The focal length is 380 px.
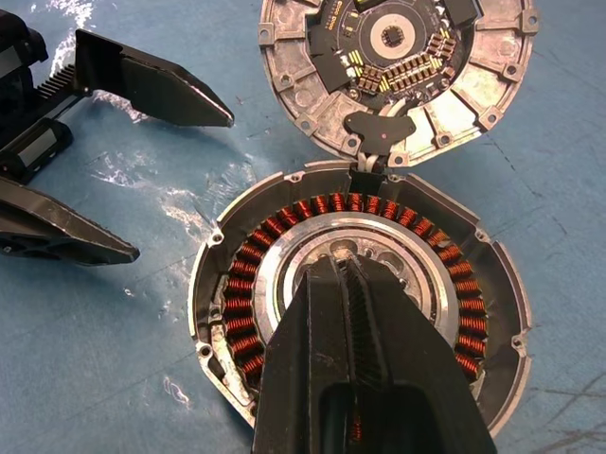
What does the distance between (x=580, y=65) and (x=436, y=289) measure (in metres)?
0.197

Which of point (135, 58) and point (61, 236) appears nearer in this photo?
point (61, 236)

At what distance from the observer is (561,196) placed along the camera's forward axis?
0.541ft

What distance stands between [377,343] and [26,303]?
136 mm

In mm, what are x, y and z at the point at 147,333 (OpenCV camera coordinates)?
(-54, 37, 133)

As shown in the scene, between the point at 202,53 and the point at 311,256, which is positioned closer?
the point at 311,256

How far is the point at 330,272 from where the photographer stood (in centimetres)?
8.8

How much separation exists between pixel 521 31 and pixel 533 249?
82mm

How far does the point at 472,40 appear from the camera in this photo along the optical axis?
12.7cm

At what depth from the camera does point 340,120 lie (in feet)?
0.436

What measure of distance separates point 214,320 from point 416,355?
7.0 centimetres

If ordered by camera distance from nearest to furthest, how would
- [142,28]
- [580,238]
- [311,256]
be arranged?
[311,256], [580,238], [142,28]

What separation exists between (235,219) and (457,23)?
102mm

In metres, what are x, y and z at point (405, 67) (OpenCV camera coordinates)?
(0.038, -0.057, 0.131)

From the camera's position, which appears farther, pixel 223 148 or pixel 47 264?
pixel 223 148

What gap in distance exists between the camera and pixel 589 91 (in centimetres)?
20.5

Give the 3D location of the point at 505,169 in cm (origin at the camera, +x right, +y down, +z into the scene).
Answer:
(9.6, -2.8, 17.2)

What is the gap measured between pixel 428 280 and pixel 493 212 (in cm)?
6.3

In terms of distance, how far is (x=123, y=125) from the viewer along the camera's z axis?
0.608ft

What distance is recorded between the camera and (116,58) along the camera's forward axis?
16.7cm

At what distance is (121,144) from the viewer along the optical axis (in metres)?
0.179

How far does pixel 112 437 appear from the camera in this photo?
11.5 cm

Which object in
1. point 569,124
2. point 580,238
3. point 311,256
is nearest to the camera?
point 311,256
